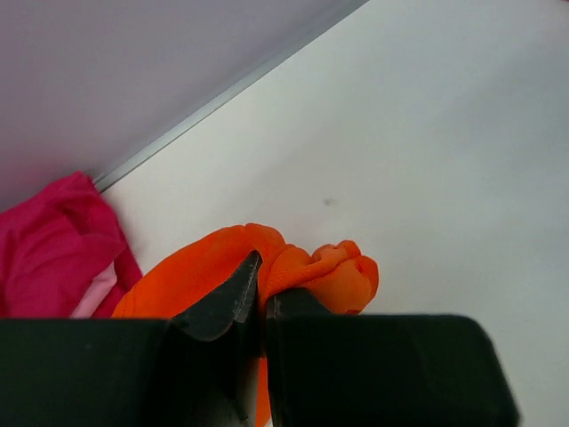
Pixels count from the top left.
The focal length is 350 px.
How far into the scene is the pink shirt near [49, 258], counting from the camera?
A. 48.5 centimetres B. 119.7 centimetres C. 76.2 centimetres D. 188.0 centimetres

A. 48.5 centimetres

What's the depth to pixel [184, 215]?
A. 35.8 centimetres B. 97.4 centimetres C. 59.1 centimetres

C. 59.1 centimetres

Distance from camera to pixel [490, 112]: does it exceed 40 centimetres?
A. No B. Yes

B. Yes

